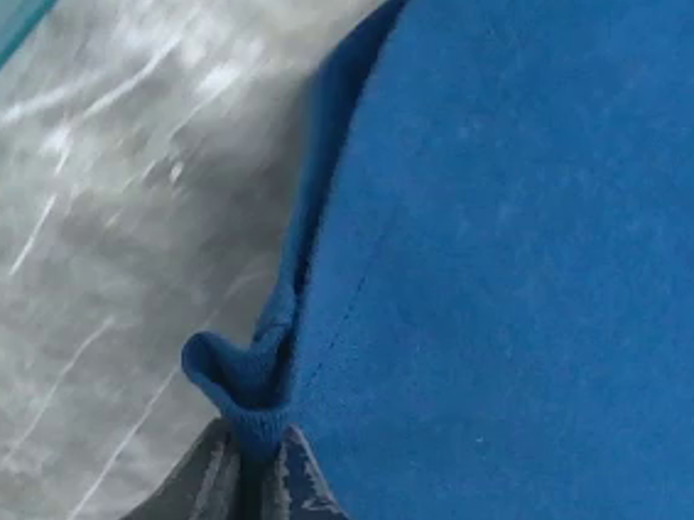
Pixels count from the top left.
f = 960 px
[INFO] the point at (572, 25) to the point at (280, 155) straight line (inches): 3.2
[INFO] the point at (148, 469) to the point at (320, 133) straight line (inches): 3.7
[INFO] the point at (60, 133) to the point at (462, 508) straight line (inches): 6.1
